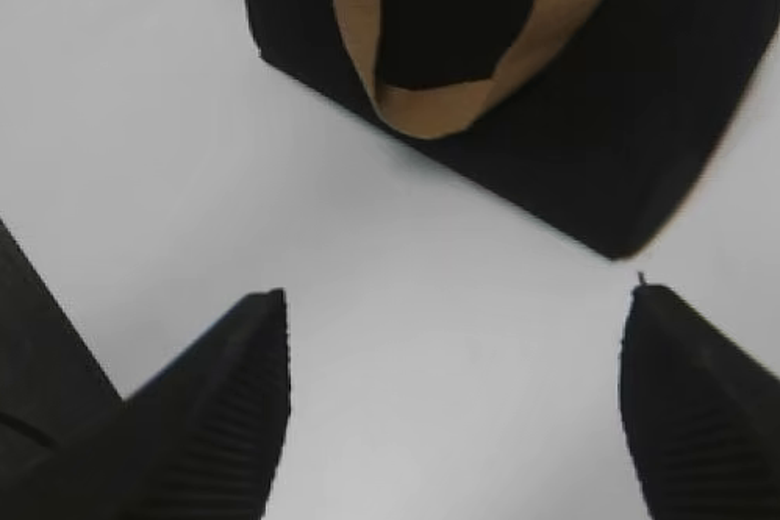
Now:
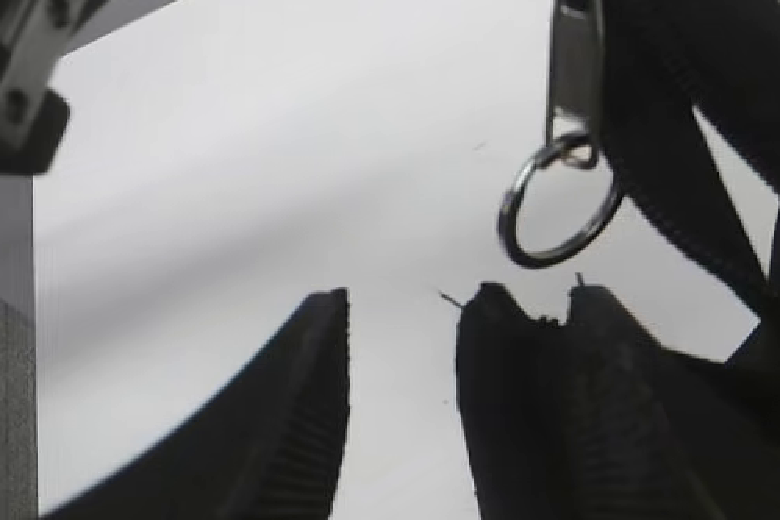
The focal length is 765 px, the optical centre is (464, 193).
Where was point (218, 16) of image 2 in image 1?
out of view
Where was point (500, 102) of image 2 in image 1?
out of view
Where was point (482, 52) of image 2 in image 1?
out of view
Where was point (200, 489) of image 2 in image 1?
on the gripper
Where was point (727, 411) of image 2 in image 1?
on the gripper
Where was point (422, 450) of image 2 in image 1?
out of view
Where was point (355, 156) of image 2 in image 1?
out of view
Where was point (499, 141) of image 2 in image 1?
out of view
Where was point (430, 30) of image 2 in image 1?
out of view
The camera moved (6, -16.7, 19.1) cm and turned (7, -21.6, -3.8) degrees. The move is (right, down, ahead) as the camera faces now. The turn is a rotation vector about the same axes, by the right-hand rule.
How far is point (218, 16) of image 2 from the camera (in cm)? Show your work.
In image 1: out of view, so can't triangulate
Depth by eye ≈ 56.8 cm
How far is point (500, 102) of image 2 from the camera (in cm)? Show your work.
In image 1: out of view, so can't triangulate
Depth by eye ≈ 41.1 cm
